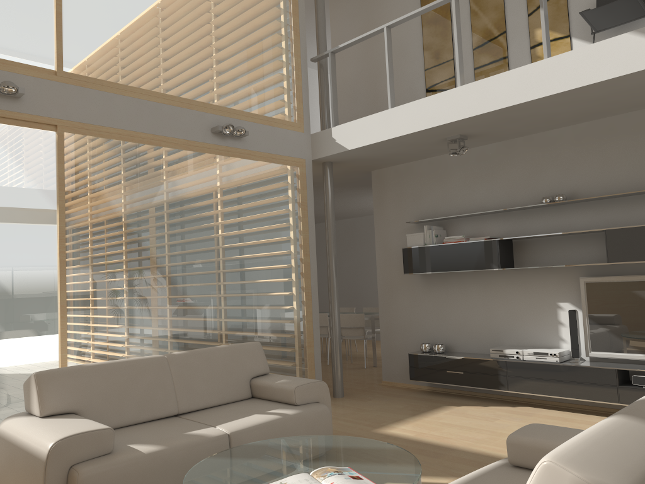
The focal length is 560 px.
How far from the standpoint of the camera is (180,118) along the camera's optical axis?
5.21 metres

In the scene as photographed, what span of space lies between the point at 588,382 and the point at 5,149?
5.16 metres

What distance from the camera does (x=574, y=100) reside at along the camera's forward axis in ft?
15.1

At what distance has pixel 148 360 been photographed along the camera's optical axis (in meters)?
3.94

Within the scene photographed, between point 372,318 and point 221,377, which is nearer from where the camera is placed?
point 221,377

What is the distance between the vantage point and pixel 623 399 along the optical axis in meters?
4.74

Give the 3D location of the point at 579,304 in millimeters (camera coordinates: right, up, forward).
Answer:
(2441, -588, 5298)

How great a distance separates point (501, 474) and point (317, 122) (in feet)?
29.2

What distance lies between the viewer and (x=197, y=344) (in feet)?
16.9

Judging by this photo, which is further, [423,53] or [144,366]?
[423,53]

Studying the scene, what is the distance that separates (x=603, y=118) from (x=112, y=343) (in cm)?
479

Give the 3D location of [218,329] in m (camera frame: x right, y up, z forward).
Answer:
(-0.99, -0.83, 5.31)

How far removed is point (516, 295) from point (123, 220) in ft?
12.8

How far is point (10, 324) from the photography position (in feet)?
13.4

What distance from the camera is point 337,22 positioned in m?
7.65

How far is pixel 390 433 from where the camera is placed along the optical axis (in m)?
4.77

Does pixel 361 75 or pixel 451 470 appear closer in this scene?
pixel 451 470

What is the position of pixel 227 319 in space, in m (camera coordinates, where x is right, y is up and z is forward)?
(-0.92, -0.74, 5.39)

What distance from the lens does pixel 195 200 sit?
207 inches

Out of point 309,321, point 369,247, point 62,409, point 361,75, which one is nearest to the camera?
point 62,409

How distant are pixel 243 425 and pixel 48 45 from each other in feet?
10.9

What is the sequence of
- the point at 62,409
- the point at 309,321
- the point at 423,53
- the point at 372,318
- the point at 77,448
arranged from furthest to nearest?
the point at 372,318
the point at 423,53
the point at 309,321
the point at 62,409
the point at 77,448

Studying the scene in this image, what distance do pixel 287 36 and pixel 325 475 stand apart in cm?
499
